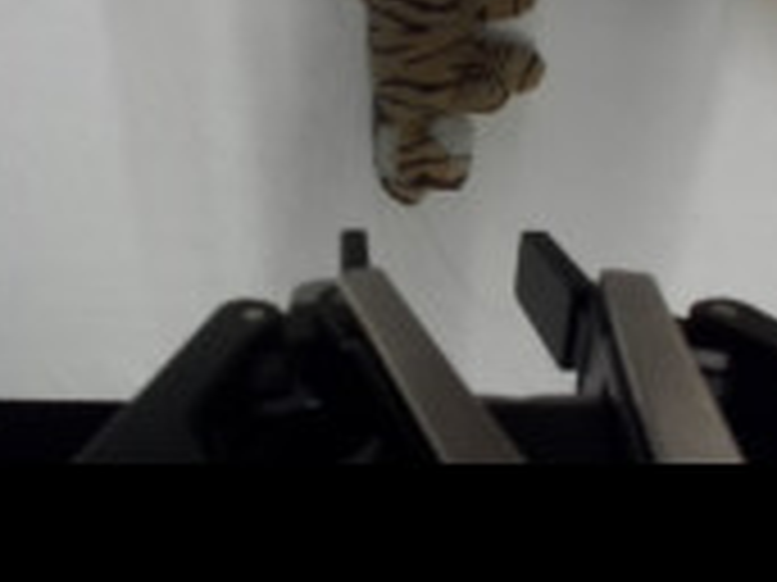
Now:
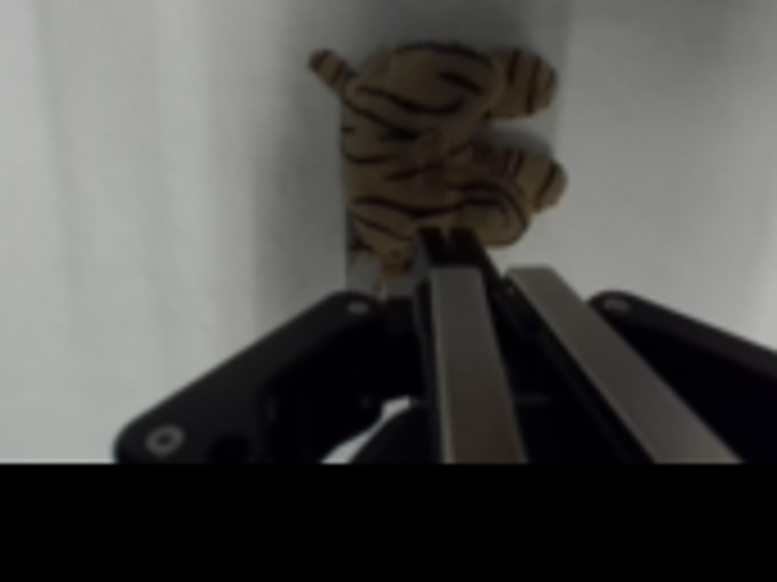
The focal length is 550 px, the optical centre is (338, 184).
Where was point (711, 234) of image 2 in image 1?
[660, 111]
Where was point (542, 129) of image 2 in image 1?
[527, 28]
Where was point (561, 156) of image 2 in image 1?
[541, 49]
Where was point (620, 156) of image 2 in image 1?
[589, 49]
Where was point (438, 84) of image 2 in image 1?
out of view
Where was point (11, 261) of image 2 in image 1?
[109, 143]
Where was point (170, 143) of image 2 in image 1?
[232, 44]
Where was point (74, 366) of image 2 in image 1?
[160, 226]
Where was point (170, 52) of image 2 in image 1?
out of view
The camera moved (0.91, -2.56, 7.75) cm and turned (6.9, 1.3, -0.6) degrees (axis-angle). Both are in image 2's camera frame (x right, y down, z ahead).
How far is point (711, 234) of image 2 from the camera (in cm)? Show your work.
Same point in image 1: (660, 111)
Lens distortion: small
With the camera's turn undone = (660, 111) rotated by (-6.9, -1.3, 0.6) degrees = (641, 181)
Disparity in x = 641 - 711 = -70 px
Pixels from centre = 641 - 338 = 303 px
Depth = (focal length · move right - pixels from centre · move ahead) / disparity = (550 · 0.91 - 303 · 7.75) / (-70) = (500.5 - 2348.25) / (-70) = -1847.75 / (-70) = 26.4 cm
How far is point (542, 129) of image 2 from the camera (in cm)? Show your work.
Same point in image 1: (527, 28)
Lens distortion: small
With the camera's turn undone = (527, 28) rotated by (-6.9, -1.3, 0.6) degrees = (510, 100)
Disparity in x = 510 - 542 = -32 px
Pixels from centre = 510 - 338 = 172 px
Depth = (focal length · move right - pixels from centre · move ahead) / disparity = (550 · 0.91 - 172 · 7.75) / (-32) = (500.5 - 1333) / (-32) = -832.5 / (-32) = 26.0 cm
